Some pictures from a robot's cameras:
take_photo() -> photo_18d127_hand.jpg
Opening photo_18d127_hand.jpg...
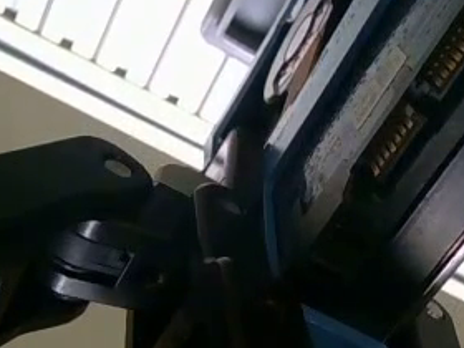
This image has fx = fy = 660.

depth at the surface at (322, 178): 12 centimeters
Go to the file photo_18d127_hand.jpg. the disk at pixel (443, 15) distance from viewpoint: 11 centimeters
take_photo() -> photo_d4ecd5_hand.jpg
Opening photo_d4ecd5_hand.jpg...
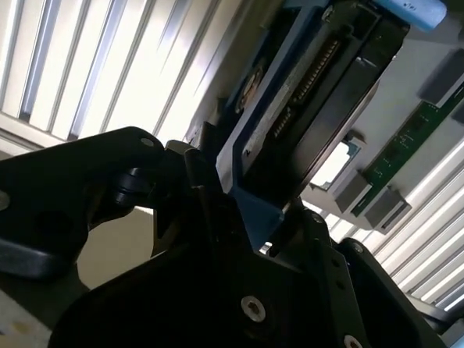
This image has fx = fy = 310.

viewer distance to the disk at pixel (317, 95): 10 centimeters
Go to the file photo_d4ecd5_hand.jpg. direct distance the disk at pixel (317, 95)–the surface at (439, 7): 4 centimeters
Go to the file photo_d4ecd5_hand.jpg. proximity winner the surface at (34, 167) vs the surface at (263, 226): the surface at (34, 167)
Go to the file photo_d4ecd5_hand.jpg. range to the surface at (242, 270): 7 centimeters
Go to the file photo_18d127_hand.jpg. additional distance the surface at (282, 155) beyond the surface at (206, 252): 4 centimeters
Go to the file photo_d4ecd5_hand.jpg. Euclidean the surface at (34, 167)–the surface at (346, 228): 29 centimeters
